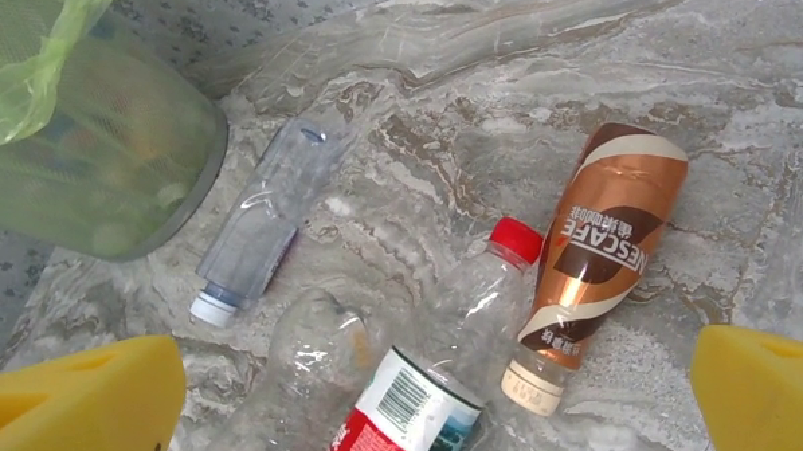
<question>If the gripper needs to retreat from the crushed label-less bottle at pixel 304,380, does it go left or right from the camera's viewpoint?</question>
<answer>right</answer>
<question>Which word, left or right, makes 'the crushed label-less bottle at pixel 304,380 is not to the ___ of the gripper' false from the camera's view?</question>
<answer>left</answer>
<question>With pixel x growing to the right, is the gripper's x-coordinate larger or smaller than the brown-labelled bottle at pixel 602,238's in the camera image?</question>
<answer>smaller</answer>
